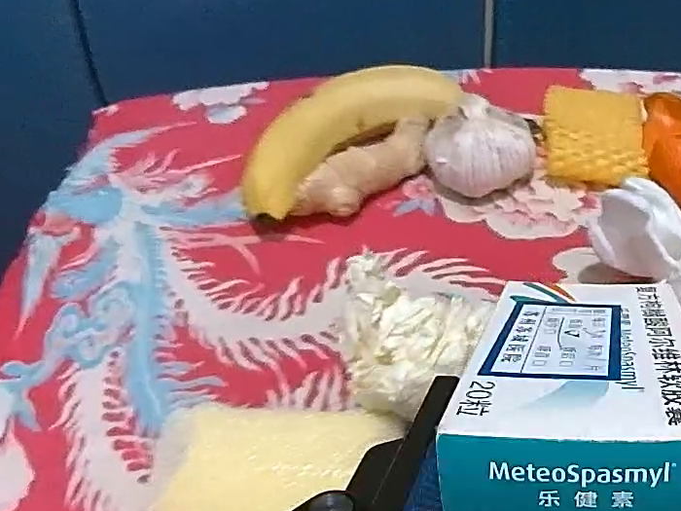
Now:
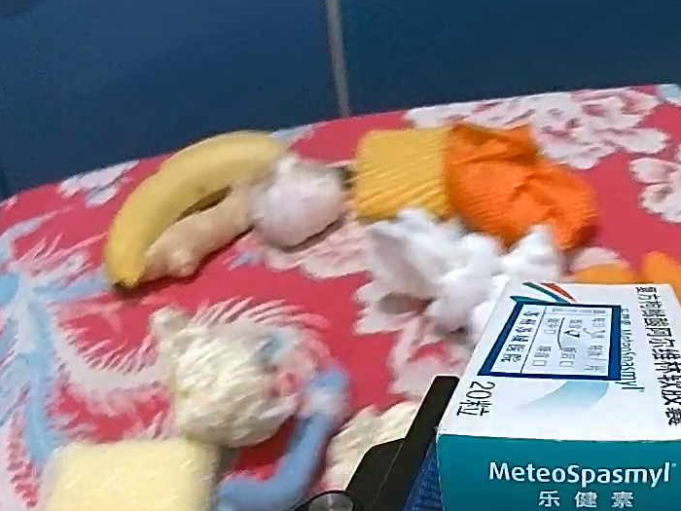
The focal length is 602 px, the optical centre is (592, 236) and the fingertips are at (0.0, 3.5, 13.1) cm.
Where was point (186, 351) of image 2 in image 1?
[393, 305]
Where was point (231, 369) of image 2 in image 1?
[464, 329]
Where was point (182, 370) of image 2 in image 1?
[388, 327]
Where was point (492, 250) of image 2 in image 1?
out of view
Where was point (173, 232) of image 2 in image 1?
[332, 165]
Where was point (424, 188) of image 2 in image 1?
[624, 157]
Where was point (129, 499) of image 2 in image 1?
[291, 482]
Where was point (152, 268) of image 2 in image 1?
[304, 202]
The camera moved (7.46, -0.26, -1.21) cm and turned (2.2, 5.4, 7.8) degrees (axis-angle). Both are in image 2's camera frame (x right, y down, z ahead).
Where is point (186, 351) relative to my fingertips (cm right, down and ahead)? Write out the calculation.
Match in image 1: (393, 305)
Lens distortion: too large to triangulate
Depth by eye ≈ 18.5 cm
Right of the camera ≈ -15.2 cm
Down from the camera ≈ 4.3 cm
Offset = (right, down, depth) - fingertips = (-15.2, 4.3, 18.5) - (0.0, 3.5, 13.1) = (-15.2, 0.8, 5.4) cm
Would closing now pinch that exact spot? no
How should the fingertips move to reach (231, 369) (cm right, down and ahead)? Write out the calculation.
Match in image 1: (464, 329)
Lens distortion: too large to triangulate
Depth by eye ≈ 18.3 cm
Right of the camera ≈ -12.9 cm
Down from the camera ≈ 4.7 cm
Offset = (right, down, depth) - fingertips = (-12.9, 4.7, 18.3) - (0.0, 3.5, 13.1) = (-12.9, 1.2, 5.2) cm
Would closing now pinch that exact spot? no
